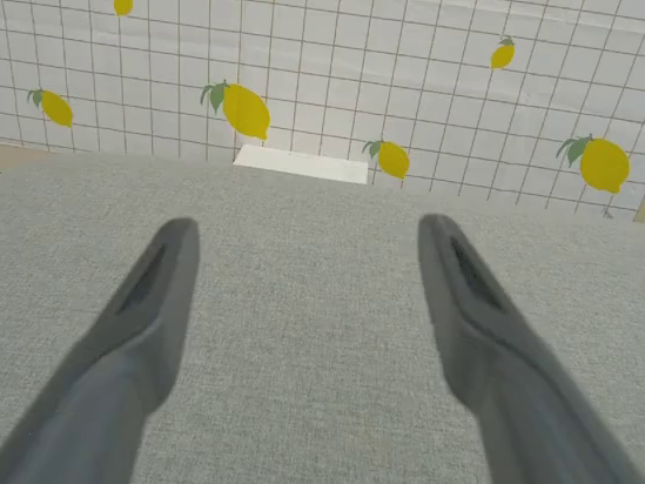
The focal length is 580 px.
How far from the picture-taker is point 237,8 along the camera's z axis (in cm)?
82.9

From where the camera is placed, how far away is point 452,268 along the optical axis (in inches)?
3.75

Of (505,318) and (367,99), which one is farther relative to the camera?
(367,99)

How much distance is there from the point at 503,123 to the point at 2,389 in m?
0.811

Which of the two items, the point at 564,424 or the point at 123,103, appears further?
the point at 123,103

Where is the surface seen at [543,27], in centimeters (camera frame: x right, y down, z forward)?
(31.4, -30.8, 81.4)

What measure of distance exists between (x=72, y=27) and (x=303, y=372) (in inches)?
31.85

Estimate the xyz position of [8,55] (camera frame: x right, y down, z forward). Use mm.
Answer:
(-522, -310, 895)

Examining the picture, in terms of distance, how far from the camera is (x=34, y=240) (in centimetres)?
34.7

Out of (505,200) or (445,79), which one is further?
(505,200)

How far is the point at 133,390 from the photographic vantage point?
7.7 cm

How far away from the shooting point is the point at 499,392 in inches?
3.07

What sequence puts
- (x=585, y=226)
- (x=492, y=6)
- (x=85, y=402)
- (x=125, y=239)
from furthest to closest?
(x=492, y=6) > (x=585, y=226) > (x=125, y=239) > (x=85, y=402)

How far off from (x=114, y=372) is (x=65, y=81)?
97.4 cm

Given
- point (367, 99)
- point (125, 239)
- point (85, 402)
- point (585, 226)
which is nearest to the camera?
point (85, 402)

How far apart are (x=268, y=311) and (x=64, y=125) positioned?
816 mm

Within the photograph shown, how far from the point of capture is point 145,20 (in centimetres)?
84.6

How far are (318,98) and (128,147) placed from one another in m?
0.343

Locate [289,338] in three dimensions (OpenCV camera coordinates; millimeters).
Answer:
(-17, 48, 292)

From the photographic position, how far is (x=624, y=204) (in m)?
0.952

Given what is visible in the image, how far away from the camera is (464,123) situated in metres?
0.902

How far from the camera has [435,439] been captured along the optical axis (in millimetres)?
253

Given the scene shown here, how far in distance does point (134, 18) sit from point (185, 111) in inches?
6.48
